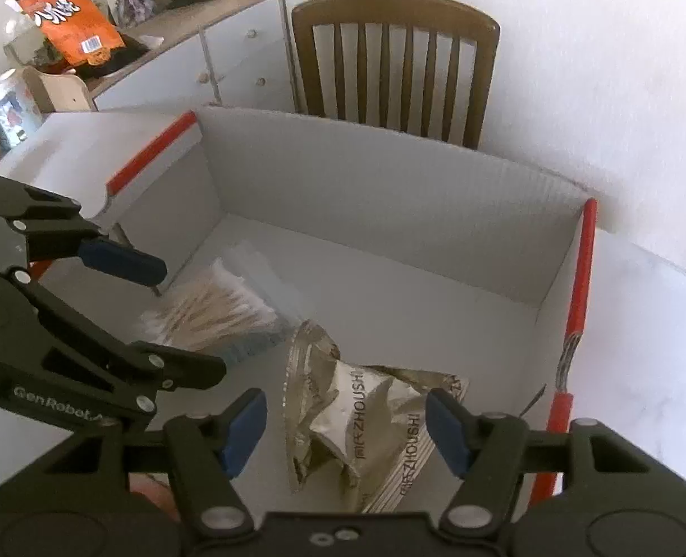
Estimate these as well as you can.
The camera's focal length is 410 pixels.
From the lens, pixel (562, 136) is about 34.3 in away.
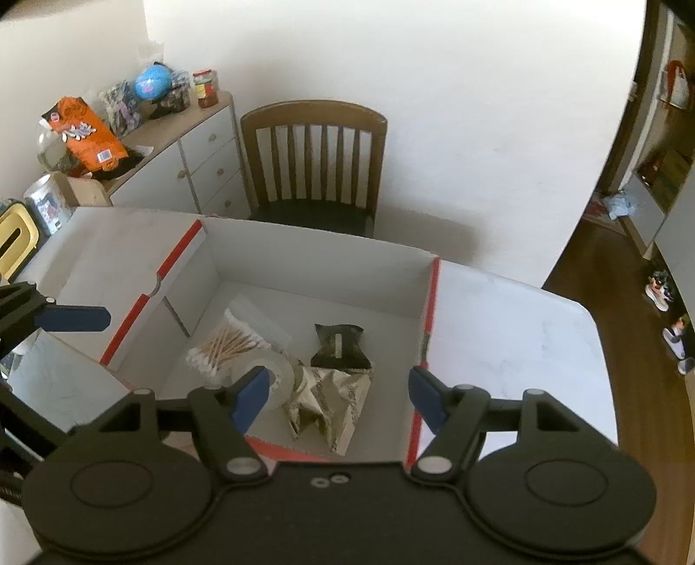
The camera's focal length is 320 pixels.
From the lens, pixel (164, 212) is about 21.8 in away.
